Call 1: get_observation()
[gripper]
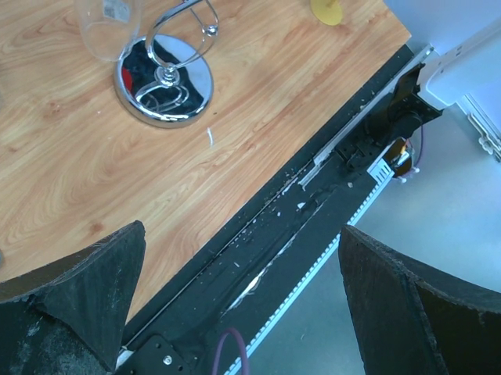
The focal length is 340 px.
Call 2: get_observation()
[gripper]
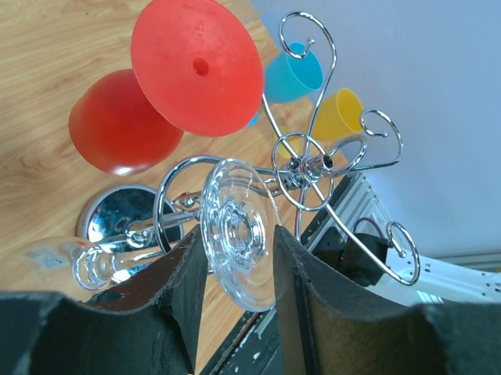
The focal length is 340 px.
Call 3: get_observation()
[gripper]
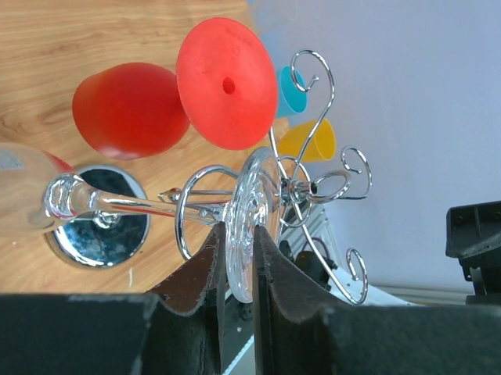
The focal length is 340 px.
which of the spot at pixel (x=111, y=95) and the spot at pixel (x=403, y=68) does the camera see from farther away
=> The spot at pixel (x=403, y=68)
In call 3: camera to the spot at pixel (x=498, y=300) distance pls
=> 30.7 cm
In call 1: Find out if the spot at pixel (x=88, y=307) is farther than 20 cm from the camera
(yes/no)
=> No
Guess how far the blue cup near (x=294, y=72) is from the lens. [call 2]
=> 57.9 cm
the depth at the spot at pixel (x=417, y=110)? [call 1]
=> 52.2 cm
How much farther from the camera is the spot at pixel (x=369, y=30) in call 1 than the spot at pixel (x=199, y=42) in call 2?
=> 54.5 cm
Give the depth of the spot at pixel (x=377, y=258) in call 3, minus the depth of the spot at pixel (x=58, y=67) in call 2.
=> 46.9 cm
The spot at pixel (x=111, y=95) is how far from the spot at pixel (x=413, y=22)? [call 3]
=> 64.6 cm
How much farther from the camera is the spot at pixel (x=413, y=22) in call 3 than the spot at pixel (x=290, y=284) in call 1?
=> 15.4 cm
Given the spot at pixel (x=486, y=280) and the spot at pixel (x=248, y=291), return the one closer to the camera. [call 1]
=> The spot at pixel (x=248, y=291)
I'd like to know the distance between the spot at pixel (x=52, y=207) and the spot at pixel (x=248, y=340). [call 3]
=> 57.9 cm
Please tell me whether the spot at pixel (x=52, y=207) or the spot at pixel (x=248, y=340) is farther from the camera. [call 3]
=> The spot at pixel (x=248, y=340)
